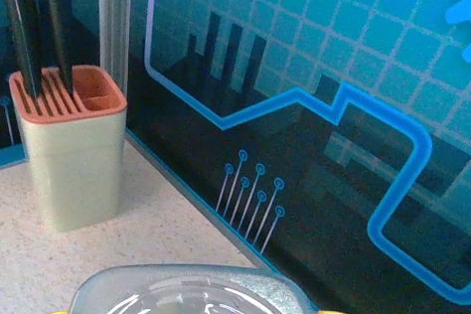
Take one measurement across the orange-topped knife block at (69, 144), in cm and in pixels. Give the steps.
Actual span ~ 12.7 cm
Opposite edges: (26, 155), (124, 132)
Span in the image = sqrt((124 - 26)**2 + (155 - 132)**2) = 101 px
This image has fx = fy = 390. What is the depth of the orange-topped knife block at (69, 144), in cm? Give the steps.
Distance from the camera = focal length * actual span / span in the image = 390 * 12.7 / 101 = 49.0 cm
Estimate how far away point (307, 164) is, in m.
0.501
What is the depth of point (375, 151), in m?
0.426
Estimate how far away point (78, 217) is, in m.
0.580
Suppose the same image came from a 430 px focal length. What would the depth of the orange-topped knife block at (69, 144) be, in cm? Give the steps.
Distance from the camera = focal length * actual span / span in the image = 430 * 12.7 / 101 = 54.1 cm
